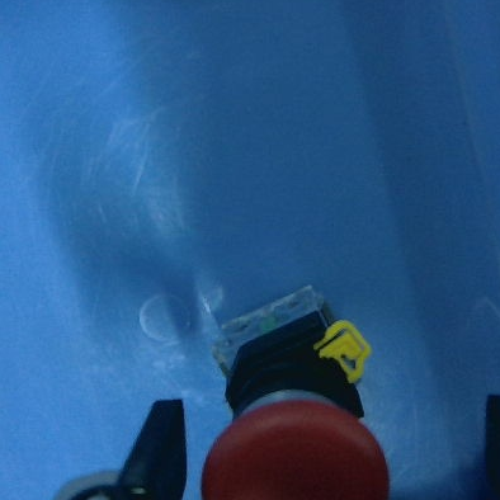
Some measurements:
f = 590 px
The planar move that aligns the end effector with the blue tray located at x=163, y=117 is 4.9 cm to the left and 8.2 cm up.
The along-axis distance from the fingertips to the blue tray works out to 2.3 cm.
